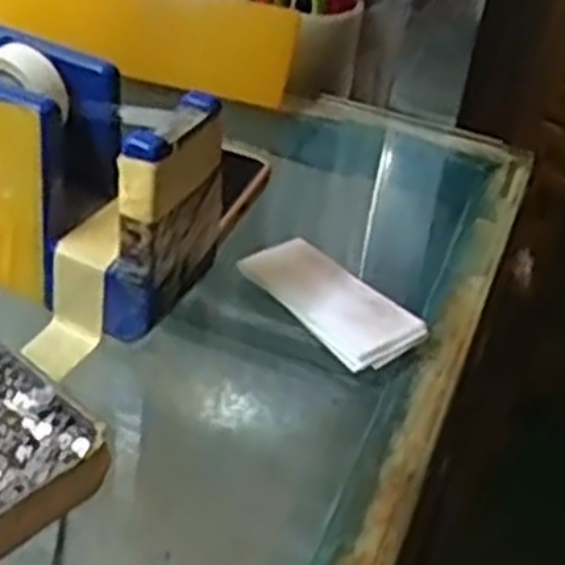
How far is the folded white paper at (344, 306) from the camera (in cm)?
37.3
